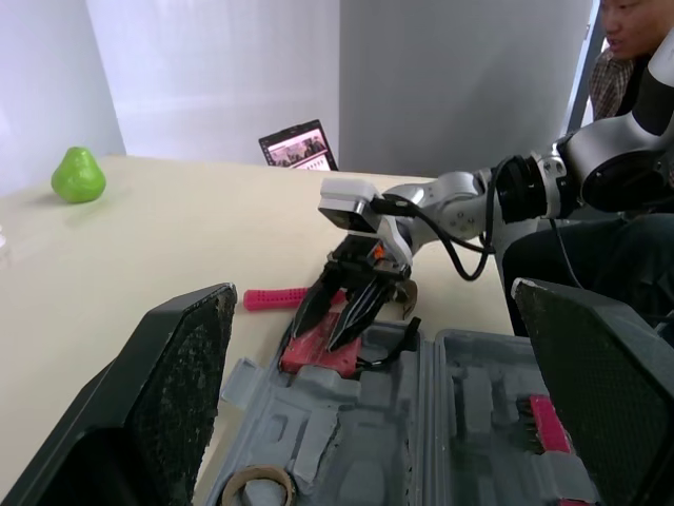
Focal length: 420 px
<question>Between the laptop at (x=298, y=146) and the pink-handled hammer at (x=276, y=298), which is at greater depth?</question>
<answer>The laptop.</answer>
<question>What's the depth of the point at (x=359, y=209) in this frame?</question>
<answer>12.4 in.</answer>
<question>What is the distance between the laptop at (x=298, y=146) and the pink-handled hammer at (x=276, y=298), measured point to point?</question>
<answer>28.5 in.</answer>
<question>In this picture, how far from the camera is the point at (x=559, y=365)?</question>
<answer>3.3 in.</answer>
<question>How much distance separates the camera from the point at (x=323, y=143)?</question>
<answer>43.7 in.</answer>
<question>What's the z-distance of the point at (x=291, y=422) from the camera?</question>
<answer>10.9 in.</answer>
